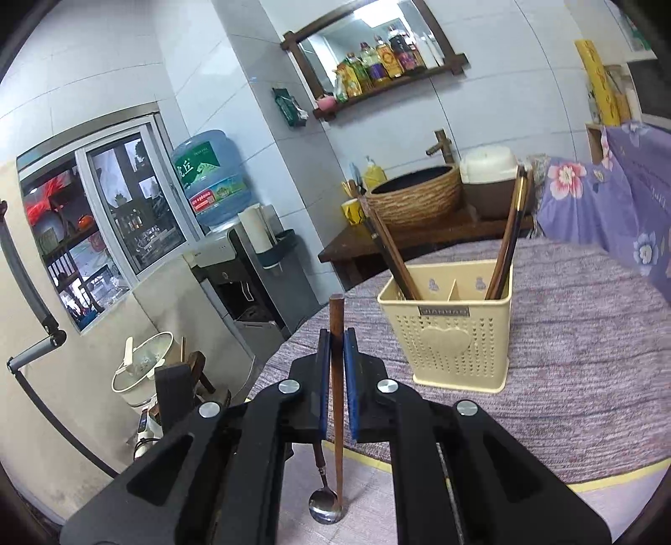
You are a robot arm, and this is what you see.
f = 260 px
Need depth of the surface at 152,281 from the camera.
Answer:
Close to 88.0cm.
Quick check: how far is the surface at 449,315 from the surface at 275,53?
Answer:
Approximately 138.3cm.
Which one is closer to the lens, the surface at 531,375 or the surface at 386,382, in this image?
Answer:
It's the surface at 386,382.
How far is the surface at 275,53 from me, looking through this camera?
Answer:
91.5cm.
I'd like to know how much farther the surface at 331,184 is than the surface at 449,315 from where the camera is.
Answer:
My estimate is 95.0cm.
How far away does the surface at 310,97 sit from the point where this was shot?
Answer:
Its depth is about 109.7cm.
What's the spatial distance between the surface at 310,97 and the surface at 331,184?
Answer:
I get 48.9cm.
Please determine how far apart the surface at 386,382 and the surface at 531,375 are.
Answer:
My estimate is 29.5cm.
